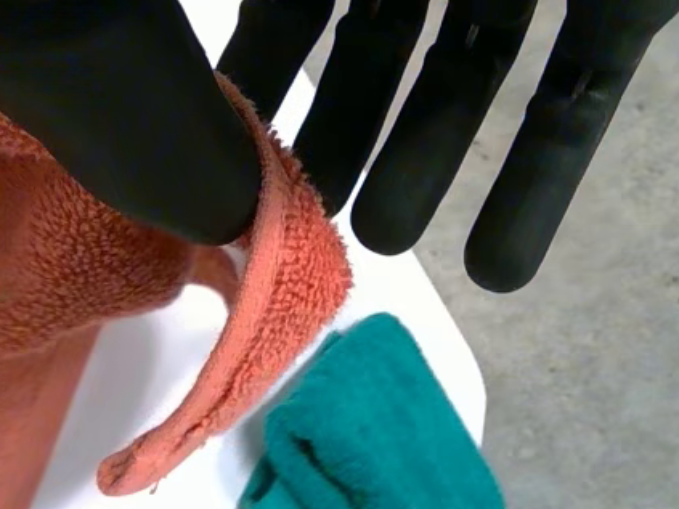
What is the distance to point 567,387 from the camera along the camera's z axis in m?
0.683

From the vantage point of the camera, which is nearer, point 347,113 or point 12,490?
point 347,113

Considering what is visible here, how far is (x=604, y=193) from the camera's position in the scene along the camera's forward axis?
602 mm

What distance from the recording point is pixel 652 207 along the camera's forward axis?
1.955ft

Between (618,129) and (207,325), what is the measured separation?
1.422ft

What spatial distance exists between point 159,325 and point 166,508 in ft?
0.273

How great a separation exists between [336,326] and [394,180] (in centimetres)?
31.7

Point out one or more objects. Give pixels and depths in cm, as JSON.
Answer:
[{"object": "small folded teal terry cloth", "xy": [394, 501], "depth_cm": 28.1}]

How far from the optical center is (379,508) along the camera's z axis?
0.278m

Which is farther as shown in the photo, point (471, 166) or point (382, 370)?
point (471, 166)

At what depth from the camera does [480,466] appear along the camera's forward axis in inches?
16.84

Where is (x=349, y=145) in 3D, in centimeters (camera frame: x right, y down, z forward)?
(0.2, -2.3, 13.5)

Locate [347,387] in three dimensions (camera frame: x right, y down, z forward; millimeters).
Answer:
(4, 68, 321)

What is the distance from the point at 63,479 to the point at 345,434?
0.120m

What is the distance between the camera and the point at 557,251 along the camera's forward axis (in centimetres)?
63.3

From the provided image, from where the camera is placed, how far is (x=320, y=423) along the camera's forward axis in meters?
0.279

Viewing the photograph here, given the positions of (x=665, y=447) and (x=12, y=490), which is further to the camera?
(x=665, y=447)

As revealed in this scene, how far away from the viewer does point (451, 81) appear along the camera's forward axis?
0.427ft
